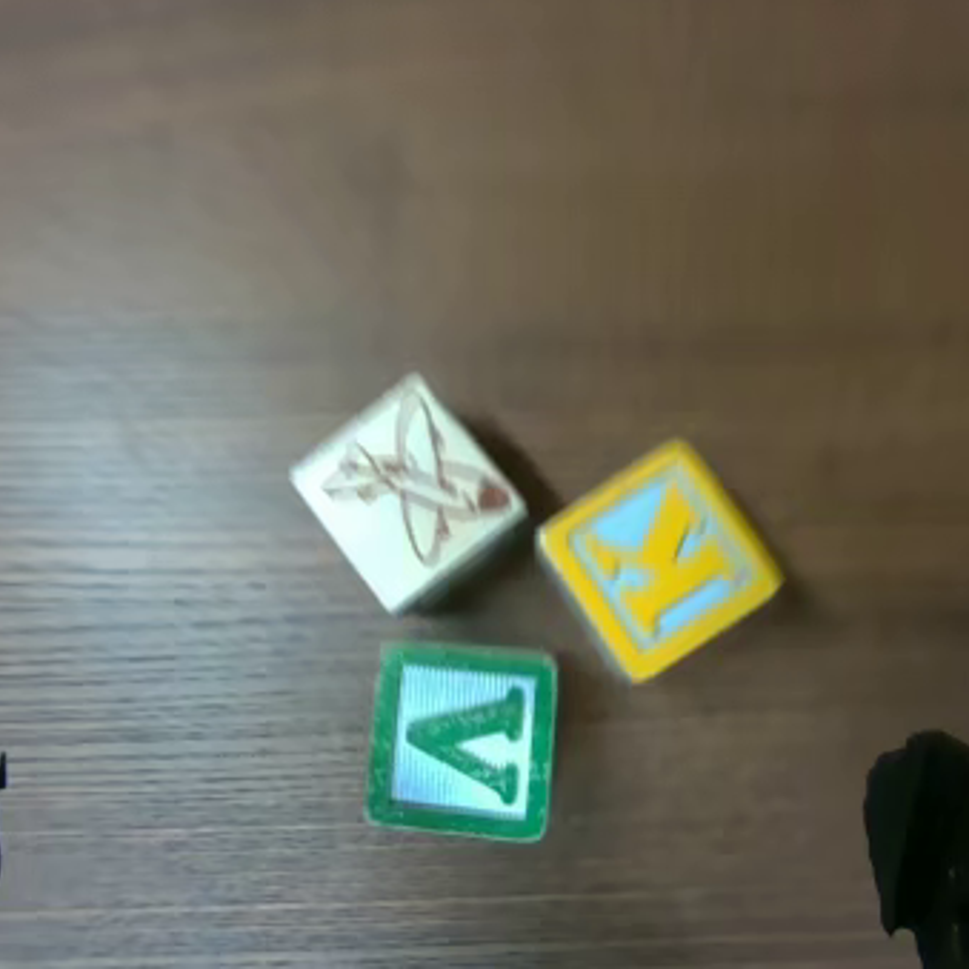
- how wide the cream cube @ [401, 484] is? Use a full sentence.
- The physical width of the cream cube @ [401, 484] comes out to 2.9 cm.
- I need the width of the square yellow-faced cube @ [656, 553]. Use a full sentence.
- Side to side, the width of the square yellow-faced cube @ [656, 553] is about 3.1 cm.
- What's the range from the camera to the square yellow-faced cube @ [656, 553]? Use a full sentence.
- The square yellow-faced cube @ [656, 553] sits 15.3 cm from the camera.
